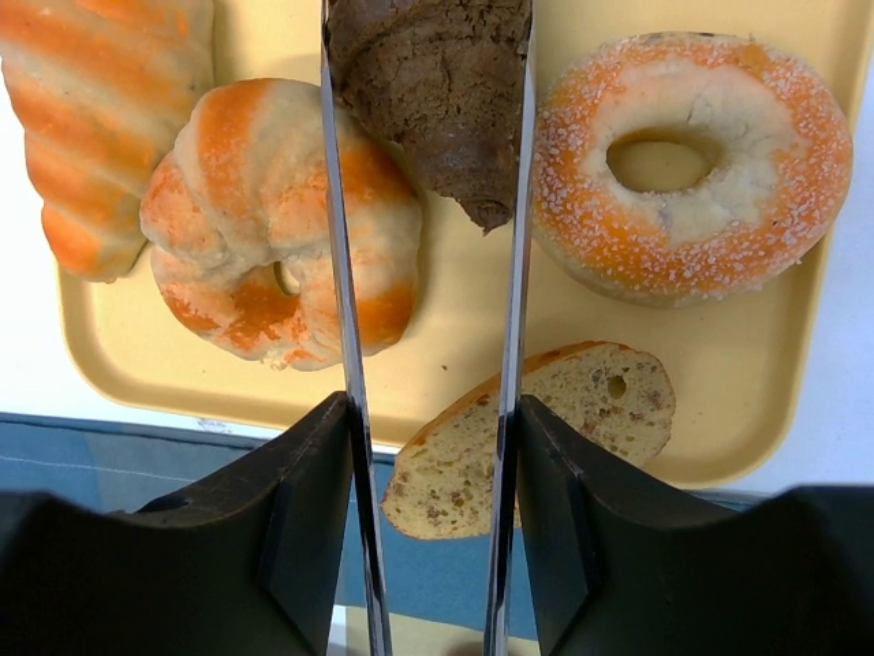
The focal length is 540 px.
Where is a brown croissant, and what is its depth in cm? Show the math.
Location: (437, 96)
Opposite edges: (354, 116), (520, 116)
Size in pixels = 520 - 354 = 166 px
Physical size ≈ 5.1 cm
Distance = focal length * physical size / size in pixels = 540 * 5.1 / 166 = 16.6 cm
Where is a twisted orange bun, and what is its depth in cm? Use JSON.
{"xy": [258, 219], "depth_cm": 17.7}
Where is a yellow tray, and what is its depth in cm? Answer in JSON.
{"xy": [451, 316], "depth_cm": 21.6}
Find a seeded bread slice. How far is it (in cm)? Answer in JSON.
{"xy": [587, 391], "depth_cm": 17.4}
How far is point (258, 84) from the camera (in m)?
0.177
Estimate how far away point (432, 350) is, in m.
0.221
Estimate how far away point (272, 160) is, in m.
0.172
